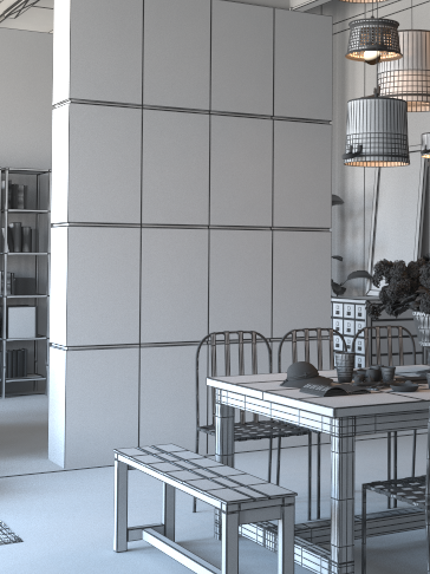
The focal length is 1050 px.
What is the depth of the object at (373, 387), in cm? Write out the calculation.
Opposite edges: (342, 386), (405, 386)
Actual span ≈ 29.6 cm
Apparent span = 405 − 342 = 63 px
Depth = focal length × actual span / apparent span = 1050 × 29.6 / 63 = 493.3 cm
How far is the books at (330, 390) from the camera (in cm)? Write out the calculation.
Opposite edges: (300, 389), (368, 389)
Actual span ≈ 30.4 cm
Apparent span = 368 − 300 = 68 px
Depth = focal length × actual span / apparent span = 1050 × 30.4 / 68 = 469.4 cm
